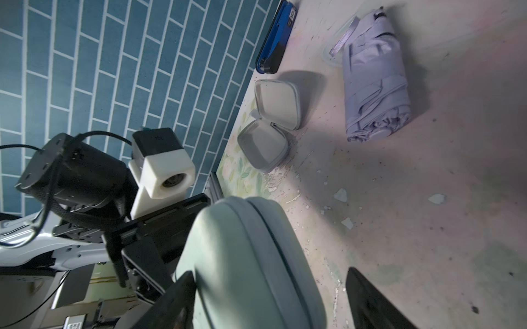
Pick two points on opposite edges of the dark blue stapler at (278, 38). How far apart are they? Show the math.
True size ≈ 5.8 cm
Endpoints: (266, 34), (287, 42)
Size in the image = √((287 - 266)² + (42 - 34)²) = 22 px
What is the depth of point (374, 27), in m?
0.226
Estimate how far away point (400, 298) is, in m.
0.181
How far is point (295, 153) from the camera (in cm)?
35.0
